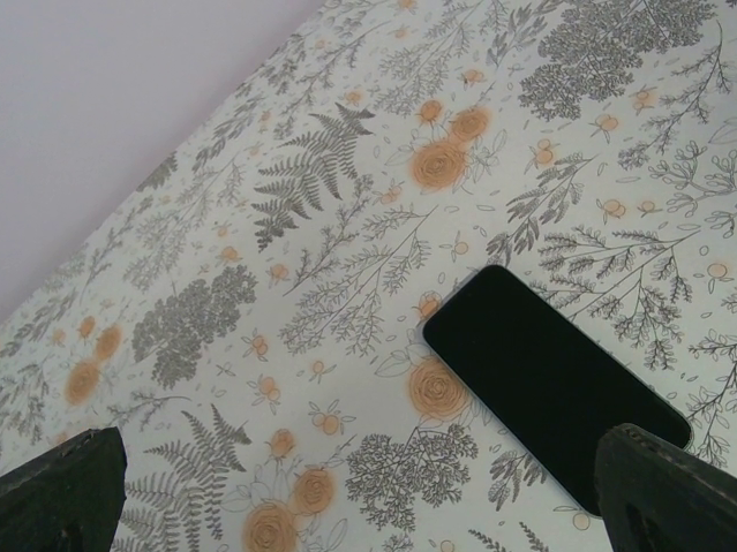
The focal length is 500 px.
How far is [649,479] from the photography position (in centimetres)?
7.9

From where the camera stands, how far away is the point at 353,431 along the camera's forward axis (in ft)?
1.075

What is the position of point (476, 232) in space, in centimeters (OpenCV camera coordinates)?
(7.6, -3.1, 35.5)

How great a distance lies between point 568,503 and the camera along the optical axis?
0.269 m

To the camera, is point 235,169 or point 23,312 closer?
point 235,169

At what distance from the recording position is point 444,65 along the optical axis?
1.417 feet

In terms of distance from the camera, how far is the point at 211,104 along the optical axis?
1.767 ft

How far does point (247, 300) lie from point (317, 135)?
0.541 feet

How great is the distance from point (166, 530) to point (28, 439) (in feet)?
0.618

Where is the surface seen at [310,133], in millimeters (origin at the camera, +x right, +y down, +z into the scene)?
(-54, -132, 459)

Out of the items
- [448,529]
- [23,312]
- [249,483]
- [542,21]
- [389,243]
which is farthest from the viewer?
[23,312]

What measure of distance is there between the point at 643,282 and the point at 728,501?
26.5cm

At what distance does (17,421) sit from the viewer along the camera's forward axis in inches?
17.66

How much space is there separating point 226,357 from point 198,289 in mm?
75

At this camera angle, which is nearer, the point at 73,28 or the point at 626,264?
the point at 626,264

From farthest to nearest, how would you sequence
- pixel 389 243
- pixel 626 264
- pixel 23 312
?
pixel 23 312 > pixel 389 243 > pixel 626 264

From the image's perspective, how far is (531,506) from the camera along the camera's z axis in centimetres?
27.4

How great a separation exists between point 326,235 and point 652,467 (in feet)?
1.115

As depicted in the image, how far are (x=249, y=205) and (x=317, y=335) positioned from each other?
0.154 metres

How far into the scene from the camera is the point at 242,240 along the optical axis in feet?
1.430

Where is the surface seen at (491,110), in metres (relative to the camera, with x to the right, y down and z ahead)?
(0.096, -0.130, 0.394)

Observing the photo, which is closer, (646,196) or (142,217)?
(646,196)

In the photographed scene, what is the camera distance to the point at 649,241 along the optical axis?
30.9cm
